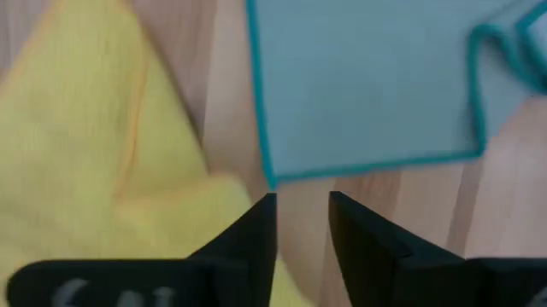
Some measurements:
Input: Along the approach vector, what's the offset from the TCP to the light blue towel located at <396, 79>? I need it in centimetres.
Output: 8.4cm
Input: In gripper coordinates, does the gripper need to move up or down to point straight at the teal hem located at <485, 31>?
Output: Up
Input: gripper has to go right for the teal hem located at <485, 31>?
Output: Yes
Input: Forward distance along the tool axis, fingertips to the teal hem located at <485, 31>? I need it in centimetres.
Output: 9.5cm
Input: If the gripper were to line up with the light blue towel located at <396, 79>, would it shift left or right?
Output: Right
